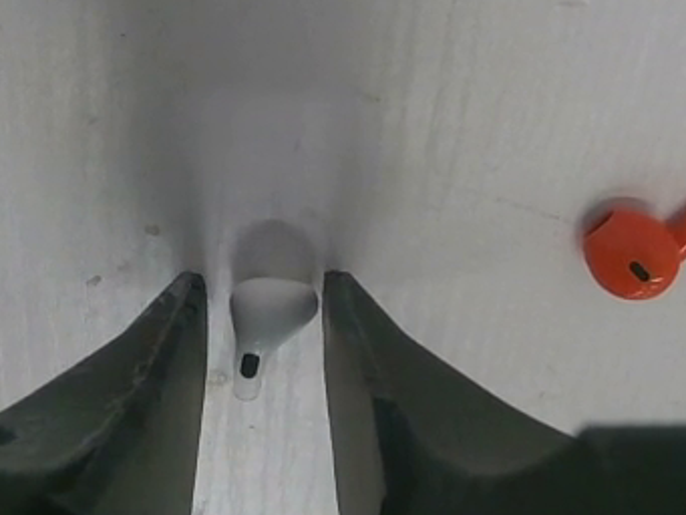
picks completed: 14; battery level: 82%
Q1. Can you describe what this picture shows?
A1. Two dark gripper fingers are positioned on either side of a white earbud on a pale, slightly marked surface, with another earbud in a reddish-orange colour off to the right.

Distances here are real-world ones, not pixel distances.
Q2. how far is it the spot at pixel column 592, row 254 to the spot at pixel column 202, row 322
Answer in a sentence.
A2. The segment joining the spot at pixel column 592, row 254 and the spot at pixel column 202, row 322 has a length of 7.3 cm.

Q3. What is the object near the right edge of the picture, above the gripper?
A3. It is a reddish-orange earbud with a small dark opening.

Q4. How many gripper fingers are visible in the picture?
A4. Two

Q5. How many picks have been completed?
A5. 14 picks

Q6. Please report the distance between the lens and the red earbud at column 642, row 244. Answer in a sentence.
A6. The distance from the camera to the red earbud at column 642, row 244 is 14.6 cm.

